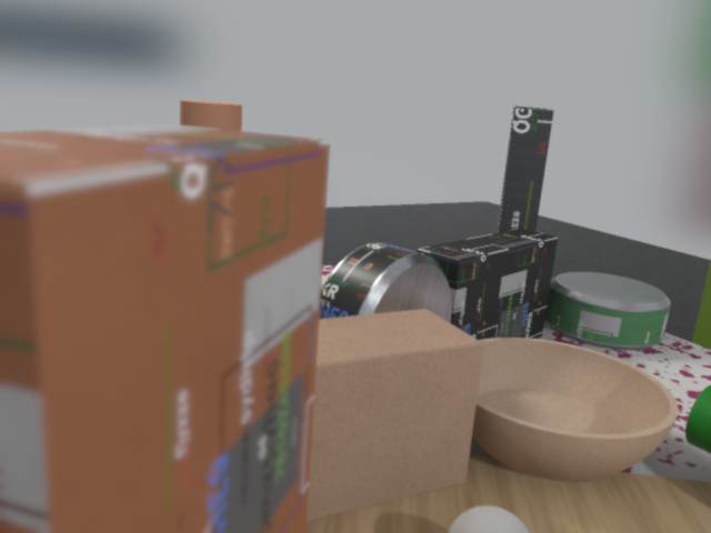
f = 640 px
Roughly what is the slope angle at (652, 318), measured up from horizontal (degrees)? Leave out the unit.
90
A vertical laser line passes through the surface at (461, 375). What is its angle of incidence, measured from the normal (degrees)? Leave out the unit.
90
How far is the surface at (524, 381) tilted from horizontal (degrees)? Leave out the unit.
54
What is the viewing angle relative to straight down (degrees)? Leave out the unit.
75
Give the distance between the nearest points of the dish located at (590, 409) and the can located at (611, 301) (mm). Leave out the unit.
99
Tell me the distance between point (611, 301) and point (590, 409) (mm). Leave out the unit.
129
